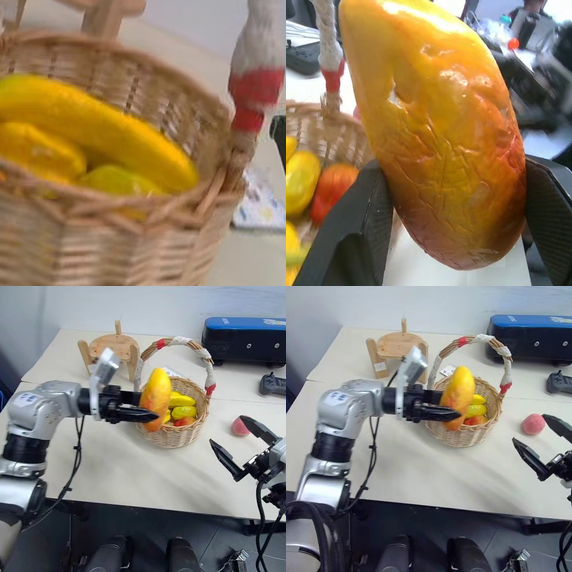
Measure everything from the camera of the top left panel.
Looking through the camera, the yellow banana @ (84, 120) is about 33 cm away.
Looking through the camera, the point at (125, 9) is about 55 cm away.
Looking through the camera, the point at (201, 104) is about 37 cm away.
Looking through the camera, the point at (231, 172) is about 24 cm away.
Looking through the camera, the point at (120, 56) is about 38 cm away.
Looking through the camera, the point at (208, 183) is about 23 cm away.
